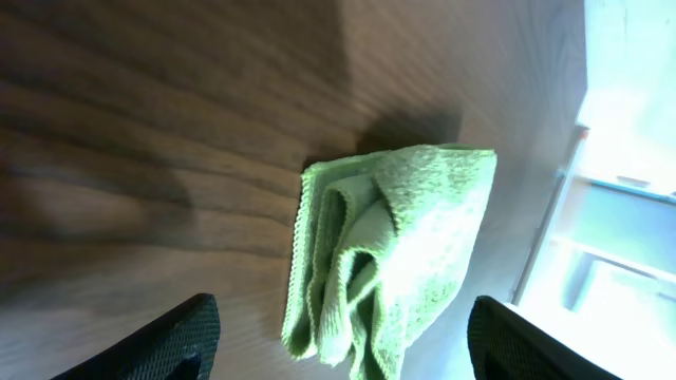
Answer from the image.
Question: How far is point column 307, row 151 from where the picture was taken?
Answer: 5.7 in, roughly.

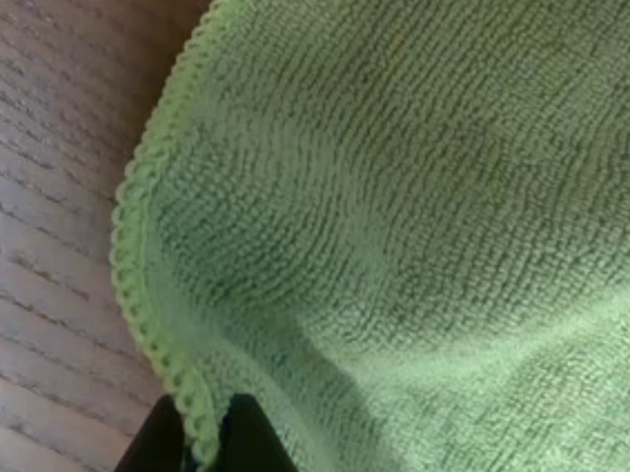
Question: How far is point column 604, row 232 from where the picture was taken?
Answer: 5.5 in, roughly.

